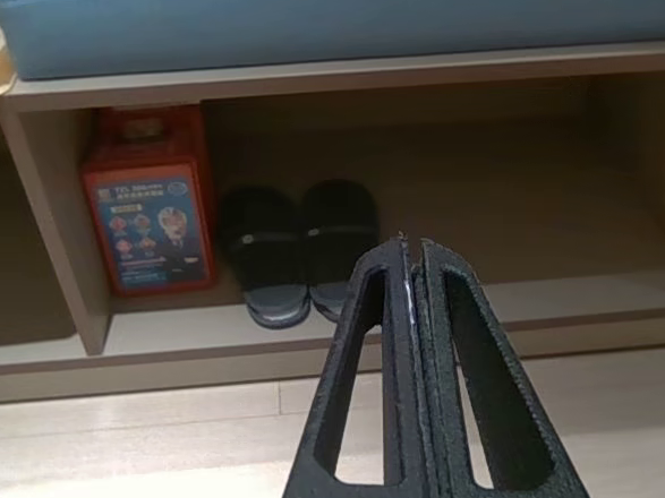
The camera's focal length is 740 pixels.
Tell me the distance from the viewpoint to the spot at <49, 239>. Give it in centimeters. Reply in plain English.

Roughly 79 cm from the viewpoint.

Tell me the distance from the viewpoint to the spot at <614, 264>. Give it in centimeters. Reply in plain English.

Roughly 101 cm from the viewpoint.

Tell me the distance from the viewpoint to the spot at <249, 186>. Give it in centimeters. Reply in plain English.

Roughly 112 cm from the viewpoint.

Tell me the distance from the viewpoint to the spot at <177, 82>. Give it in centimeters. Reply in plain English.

Roughly 70 cm from the viewpoint.

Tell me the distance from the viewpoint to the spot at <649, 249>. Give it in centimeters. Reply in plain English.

Roughly 102 cm from the viewpoint.

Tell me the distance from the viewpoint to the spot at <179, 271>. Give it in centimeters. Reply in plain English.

Roughly 96 cm from the viewpoint.

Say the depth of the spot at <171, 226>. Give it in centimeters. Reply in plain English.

Roughly 92 cm.

